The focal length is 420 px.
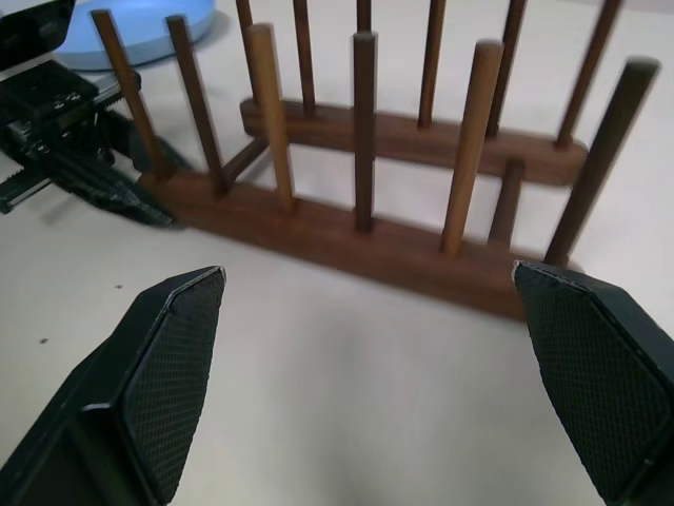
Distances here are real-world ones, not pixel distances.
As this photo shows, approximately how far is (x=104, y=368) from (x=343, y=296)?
0.134 m

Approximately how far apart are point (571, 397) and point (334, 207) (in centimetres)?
14.4

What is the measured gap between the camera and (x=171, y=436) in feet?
0.227

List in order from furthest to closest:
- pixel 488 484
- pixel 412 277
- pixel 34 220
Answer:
pixel 34 220, pixel 412 277, pixel 488 484

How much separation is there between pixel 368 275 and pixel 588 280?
11.8 centimetres

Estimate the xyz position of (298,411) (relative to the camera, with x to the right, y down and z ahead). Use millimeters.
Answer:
(-12, 59, 154)

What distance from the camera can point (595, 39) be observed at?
0.625 feet

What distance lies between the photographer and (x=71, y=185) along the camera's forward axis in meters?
0.215

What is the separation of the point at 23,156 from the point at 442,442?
23.8 cm

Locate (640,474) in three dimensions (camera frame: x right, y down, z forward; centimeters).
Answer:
(4.6, 3.3, 6.2)

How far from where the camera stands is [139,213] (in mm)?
220

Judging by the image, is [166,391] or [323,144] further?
[323,144]

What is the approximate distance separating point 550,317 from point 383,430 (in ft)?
0.269

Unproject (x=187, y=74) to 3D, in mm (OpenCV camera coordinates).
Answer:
(-64, -79, 185)

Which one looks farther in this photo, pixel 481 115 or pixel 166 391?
pixel 481 115

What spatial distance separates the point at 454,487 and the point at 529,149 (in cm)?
18.5

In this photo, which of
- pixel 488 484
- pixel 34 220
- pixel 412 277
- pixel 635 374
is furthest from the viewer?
pixel 34 220

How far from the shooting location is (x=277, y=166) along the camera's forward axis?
0.624 ft

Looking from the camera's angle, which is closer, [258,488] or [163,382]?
[163,382]

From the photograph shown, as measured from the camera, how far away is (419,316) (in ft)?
0.582

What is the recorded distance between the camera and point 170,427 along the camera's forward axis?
6.9cm

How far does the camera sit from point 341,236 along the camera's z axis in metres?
0.192

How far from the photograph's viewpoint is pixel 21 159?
0.707ft
